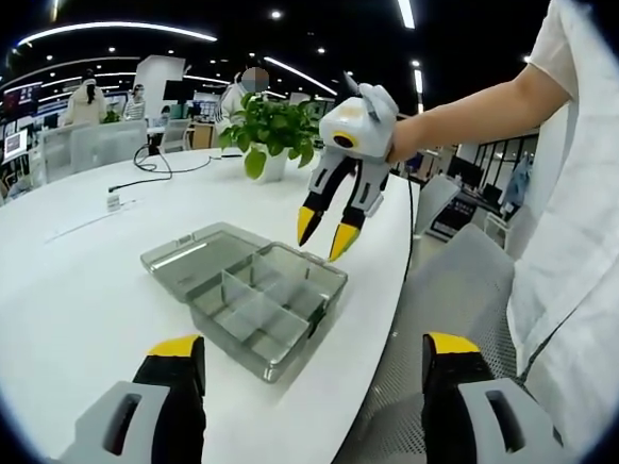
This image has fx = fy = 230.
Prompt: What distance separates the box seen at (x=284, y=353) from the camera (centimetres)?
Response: About 16.4 centimetres

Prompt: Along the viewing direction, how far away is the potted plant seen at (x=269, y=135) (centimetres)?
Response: About 65.0 centimetres

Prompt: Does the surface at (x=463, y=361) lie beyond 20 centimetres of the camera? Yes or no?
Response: No

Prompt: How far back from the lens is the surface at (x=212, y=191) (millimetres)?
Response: About 586 millimetres

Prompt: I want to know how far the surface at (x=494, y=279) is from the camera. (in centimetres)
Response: About 19.2 centimetres

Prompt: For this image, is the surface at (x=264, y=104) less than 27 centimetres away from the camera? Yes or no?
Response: No

